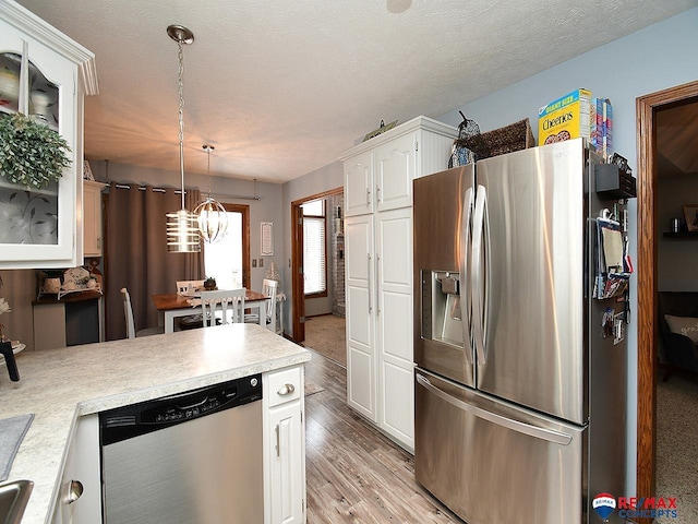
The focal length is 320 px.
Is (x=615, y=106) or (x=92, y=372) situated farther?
(x=615, y=106)

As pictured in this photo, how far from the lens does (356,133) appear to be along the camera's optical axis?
310 cm

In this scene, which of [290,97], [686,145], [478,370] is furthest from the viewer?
[686,145]

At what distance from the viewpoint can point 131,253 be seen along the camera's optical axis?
4.07m

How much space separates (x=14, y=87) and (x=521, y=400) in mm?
2221

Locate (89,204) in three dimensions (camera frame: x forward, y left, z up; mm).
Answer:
(3309, 2697, 596)

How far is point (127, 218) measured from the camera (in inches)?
160

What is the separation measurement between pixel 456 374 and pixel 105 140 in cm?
386

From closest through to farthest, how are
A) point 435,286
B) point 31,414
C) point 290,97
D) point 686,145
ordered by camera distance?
point 31,414
point 435,286
point 290,97
point 686,145

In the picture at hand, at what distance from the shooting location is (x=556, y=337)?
1285 mm

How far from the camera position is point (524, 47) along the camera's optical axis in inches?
70.2

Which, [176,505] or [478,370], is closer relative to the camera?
[176,505]

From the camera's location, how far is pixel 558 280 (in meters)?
1.28

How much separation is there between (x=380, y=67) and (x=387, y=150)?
540 mm

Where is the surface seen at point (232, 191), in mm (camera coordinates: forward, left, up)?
(4949, 1809, 1096)

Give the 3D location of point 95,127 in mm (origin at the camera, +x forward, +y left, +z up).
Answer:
(2879, 2298, 1220)

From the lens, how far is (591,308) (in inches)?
50.0

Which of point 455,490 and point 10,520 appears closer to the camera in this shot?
point 10,520

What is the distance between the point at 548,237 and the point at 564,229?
0.06m

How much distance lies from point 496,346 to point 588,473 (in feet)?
1.87

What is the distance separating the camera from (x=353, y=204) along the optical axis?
2.69 meters

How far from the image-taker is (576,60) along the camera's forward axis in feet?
6.15

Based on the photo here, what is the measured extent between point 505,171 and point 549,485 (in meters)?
1.32
